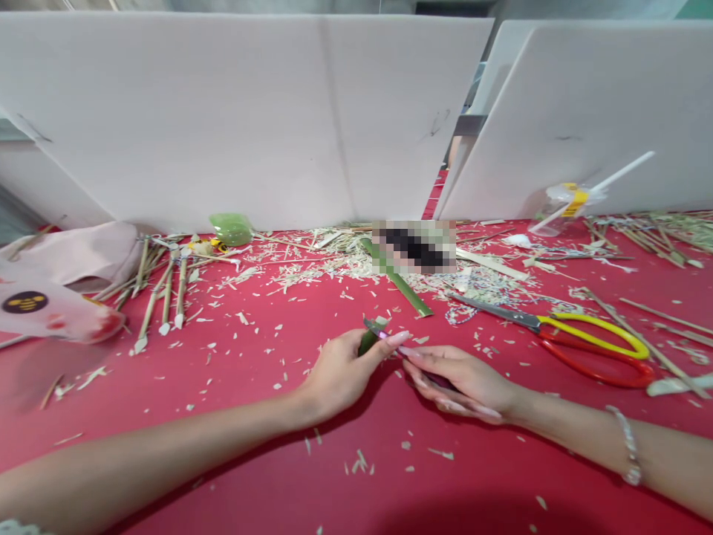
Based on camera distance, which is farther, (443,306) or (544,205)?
(544,205)

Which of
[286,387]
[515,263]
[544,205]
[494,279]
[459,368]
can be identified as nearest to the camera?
[459,368]

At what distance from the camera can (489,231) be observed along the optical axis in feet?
1.84

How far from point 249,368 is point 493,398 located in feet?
0.82

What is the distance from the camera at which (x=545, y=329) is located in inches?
12.94

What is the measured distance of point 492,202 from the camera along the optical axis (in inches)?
21.69

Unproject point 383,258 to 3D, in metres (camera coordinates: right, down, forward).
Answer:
(0.054, -0.027, 0.496)

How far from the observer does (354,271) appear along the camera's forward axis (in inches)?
16.70

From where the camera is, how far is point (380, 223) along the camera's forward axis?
497 mm

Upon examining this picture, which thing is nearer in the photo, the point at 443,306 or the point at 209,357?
the point at 209,357

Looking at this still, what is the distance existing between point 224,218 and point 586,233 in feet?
2.62

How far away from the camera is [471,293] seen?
381mm

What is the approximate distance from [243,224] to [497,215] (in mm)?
606

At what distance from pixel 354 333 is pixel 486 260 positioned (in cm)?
33.8

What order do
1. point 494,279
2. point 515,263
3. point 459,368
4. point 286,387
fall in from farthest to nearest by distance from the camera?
point 515,263
point 494,279
point 286,387
point 459,368

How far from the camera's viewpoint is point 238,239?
491mm

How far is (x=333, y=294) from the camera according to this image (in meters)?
0.37

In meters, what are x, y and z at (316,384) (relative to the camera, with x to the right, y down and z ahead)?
(-0.037, 0.139, 0.210)

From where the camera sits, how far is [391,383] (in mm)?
261

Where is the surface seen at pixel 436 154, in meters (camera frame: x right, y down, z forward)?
(0.143, -0.271, 0.426)

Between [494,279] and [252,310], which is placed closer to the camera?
[252,310]

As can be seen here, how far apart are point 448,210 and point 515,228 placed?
17.0 centimetres

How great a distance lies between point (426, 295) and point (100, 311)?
44.7 cm
